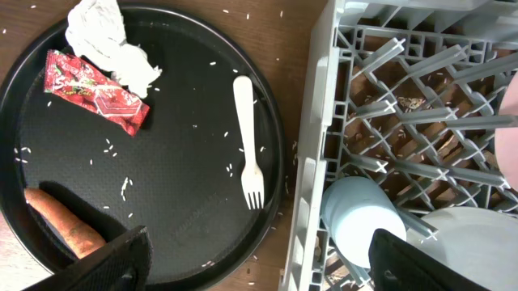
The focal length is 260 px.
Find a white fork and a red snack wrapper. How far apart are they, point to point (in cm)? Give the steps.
White fork: pixel (252, 182), depth ~ 31.0 cm
Red snack wrapper: pixel (76, 82), depth ~ 32.0 cm
Offset across the image ~ 24.9 cm
Depth offset = 32.0 - 31.0 = 1.0 cm
Total distance = sqrt(offset across the image**2 + depth offset**2) = sqrt(24.9**2 + 1.0**2) = 24.9 cm
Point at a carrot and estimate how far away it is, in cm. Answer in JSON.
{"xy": [85, 241], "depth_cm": 30.9}
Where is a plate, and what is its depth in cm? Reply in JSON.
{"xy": [184, 195], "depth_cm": 32.8}
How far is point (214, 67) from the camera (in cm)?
32.0
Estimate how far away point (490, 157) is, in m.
0.30
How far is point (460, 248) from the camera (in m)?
0.25
